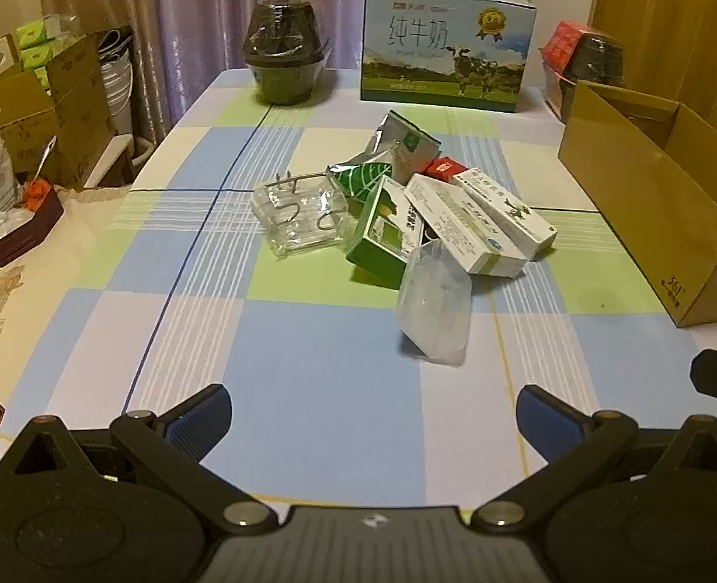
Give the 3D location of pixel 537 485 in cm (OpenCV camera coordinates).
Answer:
(3.1, 3.4, 6.6)

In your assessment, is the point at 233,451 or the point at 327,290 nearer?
the point at 233,451

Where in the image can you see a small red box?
(445, 169)

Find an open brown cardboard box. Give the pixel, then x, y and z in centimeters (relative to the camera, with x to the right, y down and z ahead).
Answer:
(669, 210), at (31.6, -8.2, 35.5)

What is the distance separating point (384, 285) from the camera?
1.289 feet

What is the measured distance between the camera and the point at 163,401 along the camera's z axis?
0.299m

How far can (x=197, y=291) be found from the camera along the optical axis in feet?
1.245

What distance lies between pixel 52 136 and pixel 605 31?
4.525 ft

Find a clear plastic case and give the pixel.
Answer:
[433, 303]

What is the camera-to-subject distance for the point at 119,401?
0.295m

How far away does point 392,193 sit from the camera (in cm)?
42.4

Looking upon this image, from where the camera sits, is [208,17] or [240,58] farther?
[240,58]

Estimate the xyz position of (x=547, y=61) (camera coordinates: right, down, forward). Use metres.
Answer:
(0.345, -0.424, 0.668)

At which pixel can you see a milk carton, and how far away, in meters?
(445, 49), 0.612 meters

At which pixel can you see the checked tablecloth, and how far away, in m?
(325, 379), 0.321 m

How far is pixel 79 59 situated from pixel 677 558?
148.1cm

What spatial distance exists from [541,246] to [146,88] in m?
1.668

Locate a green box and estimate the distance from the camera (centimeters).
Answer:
[386, 230], 38.1 centimeters

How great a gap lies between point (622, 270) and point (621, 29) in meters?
0.655

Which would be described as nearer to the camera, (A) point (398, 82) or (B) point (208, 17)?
(A) point (398, 82)

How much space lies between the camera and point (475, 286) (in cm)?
39.4

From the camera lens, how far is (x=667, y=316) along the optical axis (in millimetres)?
369

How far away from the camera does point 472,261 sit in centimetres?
36.2
